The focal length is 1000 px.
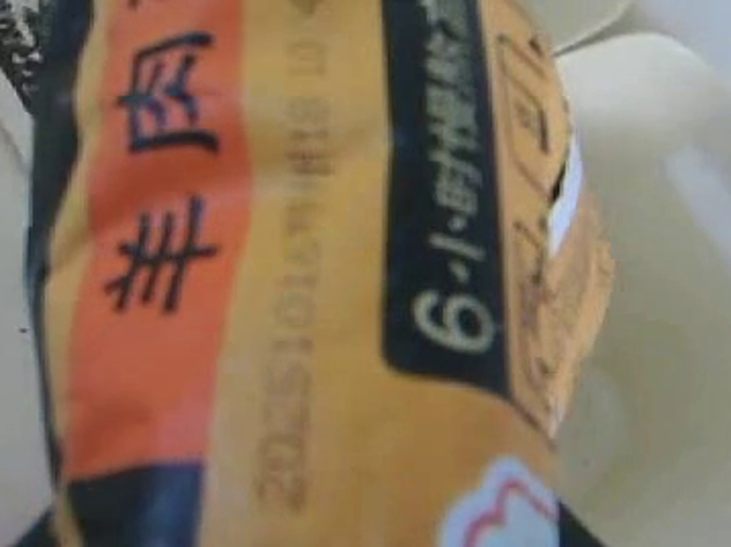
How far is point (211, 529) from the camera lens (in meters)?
0.066

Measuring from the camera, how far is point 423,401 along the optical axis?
0.234 ft

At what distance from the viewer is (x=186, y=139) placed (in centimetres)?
7.6

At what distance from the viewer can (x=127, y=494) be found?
2.66 inches

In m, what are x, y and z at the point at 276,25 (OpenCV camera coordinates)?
(-0.007, -0.020, 0.079)

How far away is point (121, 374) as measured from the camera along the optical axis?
0.231ft

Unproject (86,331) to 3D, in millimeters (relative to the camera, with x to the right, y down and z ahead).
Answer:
(-20, 4, 73)

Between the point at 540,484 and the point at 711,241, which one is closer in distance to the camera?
the point at 540,484

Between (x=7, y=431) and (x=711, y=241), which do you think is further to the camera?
(x=711, y=241)

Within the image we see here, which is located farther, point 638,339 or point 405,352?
point 638,339

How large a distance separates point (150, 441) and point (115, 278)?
13 millimetres

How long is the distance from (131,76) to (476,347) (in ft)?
0.113

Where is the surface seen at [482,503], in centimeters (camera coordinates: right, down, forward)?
(0.8, 1.6, 7.2)

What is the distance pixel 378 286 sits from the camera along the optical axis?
0.240ft

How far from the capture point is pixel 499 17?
89 mm

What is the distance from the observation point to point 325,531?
0.067 m

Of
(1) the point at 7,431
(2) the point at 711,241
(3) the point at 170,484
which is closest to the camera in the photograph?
(3) the point at 170,484

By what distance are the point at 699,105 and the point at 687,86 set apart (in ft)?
0.037

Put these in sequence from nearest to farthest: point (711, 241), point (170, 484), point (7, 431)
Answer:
point (170, 484)
point (7, 431)
point (711, 241)

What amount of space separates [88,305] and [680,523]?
342 millimetres

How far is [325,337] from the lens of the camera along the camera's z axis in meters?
0.071
